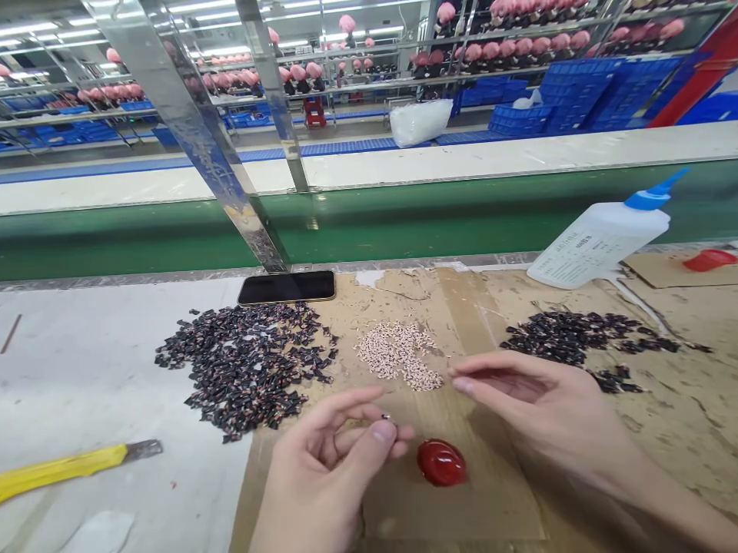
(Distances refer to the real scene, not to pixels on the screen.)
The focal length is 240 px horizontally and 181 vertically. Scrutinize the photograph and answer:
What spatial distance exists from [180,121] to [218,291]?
0.311m

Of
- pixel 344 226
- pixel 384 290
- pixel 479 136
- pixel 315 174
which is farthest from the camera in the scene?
pixel 479 136

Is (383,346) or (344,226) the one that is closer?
(383,346)

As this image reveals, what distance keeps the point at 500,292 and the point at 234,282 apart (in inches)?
17.57

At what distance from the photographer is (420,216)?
574 mm

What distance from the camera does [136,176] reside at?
0.870 m

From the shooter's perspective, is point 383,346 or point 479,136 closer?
point 383,346

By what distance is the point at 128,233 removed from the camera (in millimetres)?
595

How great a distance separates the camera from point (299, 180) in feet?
2.177

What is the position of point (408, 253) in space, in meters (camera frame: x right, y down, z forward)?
(0.076, -0.062, 0.485)

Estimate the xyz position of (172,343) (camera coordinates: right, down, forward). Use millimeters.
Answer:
(-285, 128, 316)

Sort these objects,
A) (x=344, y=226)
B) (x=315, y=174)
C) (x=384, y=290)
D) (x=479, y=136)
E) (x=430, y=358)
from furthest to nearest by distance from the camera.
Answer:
1. (x=479, y=136)
2. (x=315, y=174)
3. (x=344, y=226)
4. (x=384, y=290)
5. (x=430, y=358)

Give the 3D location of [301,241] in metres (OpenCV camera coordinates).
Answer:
(-0.147, -0.101, 0.506)

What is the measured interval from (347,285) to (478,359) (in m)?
0.241

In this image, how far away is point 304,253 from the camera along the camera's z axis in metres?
0.479

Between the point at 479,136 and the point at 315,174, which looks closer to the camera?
the point at 315,174

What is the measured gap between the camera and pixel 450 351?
1.049ft

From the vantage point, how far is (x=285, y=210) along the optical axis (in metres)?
0.608

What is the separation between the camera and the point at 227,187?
25.9cm

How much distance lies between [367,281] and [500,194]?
499 millimetres

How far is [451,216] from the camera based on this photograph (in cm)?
57.0

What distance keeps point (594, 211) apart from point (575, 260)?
0.272ft

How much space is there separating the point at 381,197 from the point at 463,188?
0.728ft
